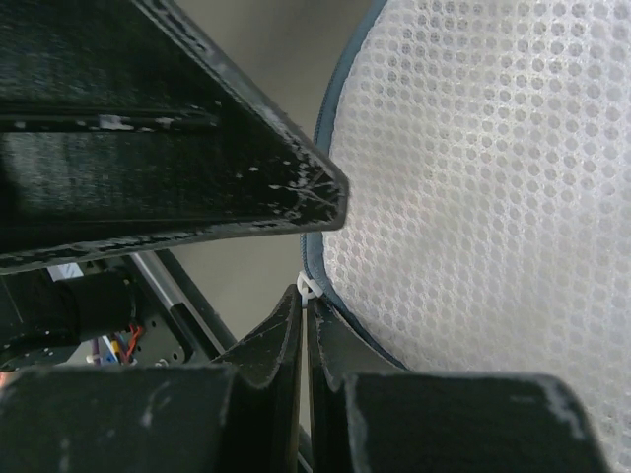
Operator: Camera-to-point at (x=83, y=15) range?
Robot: The depth of the point at (x=83, y=15) is 6.7cm.
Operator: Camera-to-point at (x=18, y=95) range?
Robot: The depth of the point at (x=18, y=95) is 6.4cm.
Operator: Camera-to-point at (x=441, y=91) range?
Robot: The depth of the point at (x=441, y=91) is 10.4cm.
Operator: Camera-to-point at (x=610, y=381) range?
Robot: The depth of the point at (x=610, y=381) is 9.2cm.
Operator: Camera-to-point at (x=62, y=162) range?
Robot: The depth of the point at (x=62, y=162) is 6.8cm.
